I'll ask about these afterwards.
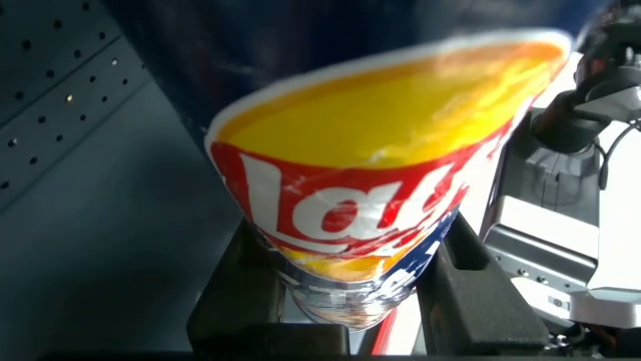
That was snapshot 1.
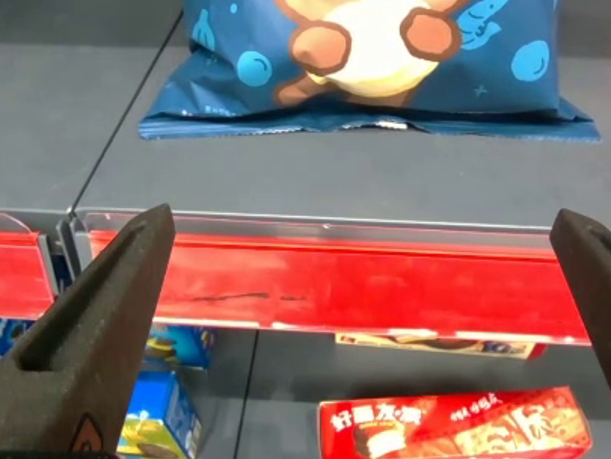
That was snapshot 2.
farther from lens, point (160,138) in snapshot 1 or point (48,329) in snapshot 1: Point (160,138) in snapshot 1.
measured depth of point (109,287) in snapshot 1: 25.0cm.
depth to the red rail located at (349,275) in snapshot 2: 19.9cm.
